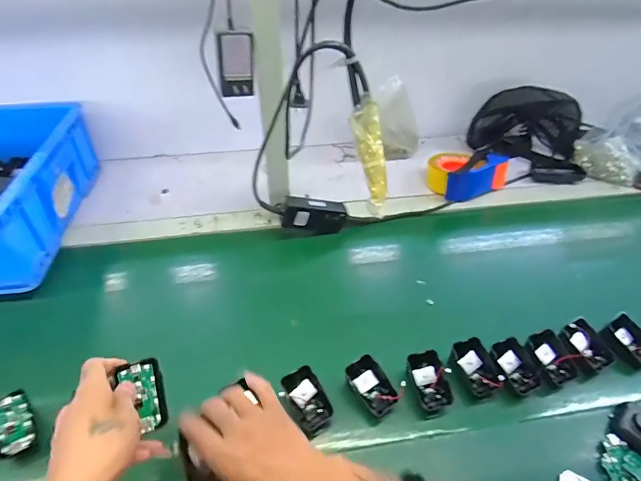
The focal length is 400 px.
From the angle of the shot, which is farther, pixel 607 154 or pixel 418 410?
pixel 607 154

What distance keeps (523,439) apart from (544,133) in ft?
2.38

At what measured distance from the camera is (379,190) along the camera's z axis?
0.26 meters

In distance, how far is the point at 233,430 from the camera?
1.228 ft

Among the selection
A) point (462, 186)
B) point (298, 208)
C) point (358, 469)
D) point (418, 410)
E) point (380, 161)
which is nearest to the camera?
point (380, 161)

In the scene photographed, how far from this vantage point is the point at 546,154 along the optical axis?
96.0cm

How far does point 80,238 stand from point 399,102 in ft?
2.26

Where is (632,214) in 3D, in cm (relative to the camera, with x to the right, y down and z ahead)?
(74.0, -6.2, 94.4)

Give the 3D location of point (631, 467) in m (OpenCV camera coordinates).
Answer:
(0.349, 0.255, 0.448)

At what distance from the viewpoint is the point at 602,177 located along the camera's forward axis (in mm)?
888

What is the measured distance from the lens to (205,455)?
0.37m

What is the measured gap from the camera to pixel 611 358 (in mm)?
544

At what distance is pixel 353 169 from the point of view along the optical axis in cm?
84.8

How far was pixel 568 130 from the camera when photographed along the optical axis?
88.5 centimetres

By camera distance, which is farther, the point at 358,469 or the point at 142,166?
the point at 142,166

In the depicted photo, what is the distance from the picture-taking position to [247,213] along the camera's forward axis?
76.5cm

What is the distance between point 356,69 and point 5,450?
0.54 meters

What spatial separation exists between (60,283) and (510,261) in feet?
4.17

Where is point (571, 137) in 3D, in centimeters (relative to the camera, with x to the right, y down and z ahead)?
(55.7, -22.8, 88.5)

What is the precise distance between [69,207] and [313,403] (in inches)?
23.36

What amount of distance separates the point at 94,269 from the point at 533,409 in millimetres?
885

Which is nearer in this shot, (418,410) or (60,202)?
(418,410)

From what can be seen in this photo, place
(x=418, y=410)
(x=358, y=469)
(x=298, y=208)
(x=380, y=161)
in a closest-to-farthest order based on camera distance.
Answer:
(x=380, y=161), (x=358, y=469), (x=418, y=410), (x=298, y=208)
